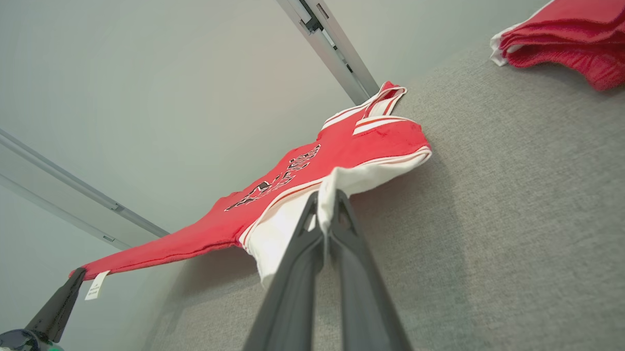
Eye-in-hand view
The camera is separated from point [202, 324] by 27.8cm.
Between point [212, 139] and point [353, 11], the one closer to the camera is point [353, 11].
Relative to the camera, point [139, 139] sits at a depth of 80.7cm.
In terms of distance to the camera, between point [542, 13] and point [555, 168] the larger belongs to point [542, 13].
